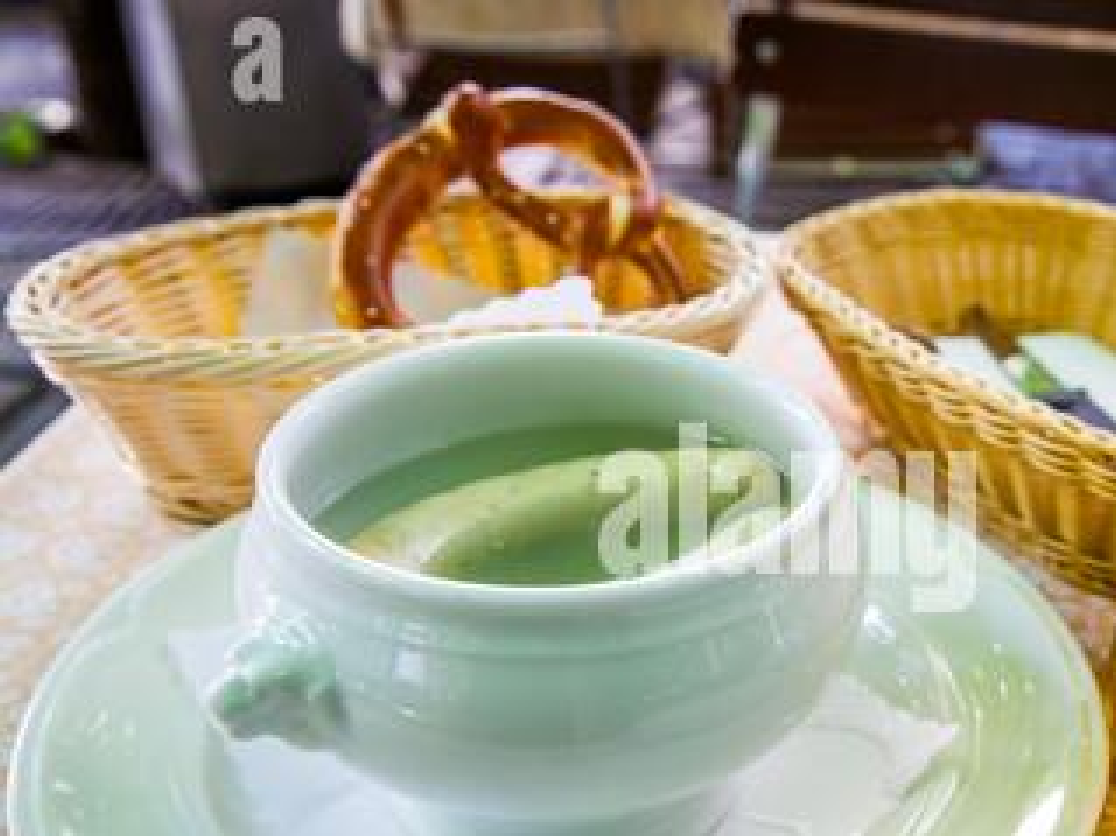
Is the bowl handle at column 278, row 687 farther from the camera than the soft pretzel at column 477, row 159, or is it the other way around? The soft pretzel.
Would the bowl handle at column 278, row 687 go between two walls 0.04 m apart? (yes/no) Yes.
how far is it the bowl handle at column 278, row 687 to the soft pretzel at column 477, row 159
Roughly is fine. Approx. 36 cm.
